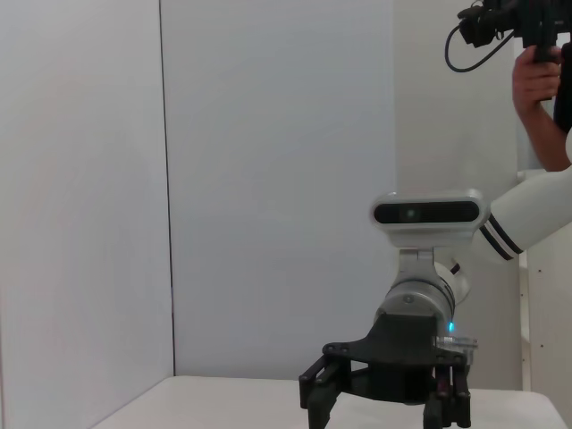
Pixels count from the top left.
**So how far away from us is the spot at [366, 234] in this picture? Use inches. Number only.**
35

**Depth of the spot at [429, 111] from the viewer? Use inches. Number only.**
71

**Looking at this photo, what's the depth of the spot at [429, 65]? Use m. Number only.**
1.81

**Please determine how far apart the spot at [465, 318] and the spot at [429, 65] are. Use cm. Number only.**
83

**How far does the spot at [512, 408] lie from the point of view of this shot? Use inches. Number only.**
28

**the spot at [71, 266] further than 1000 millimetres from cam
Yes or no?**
no

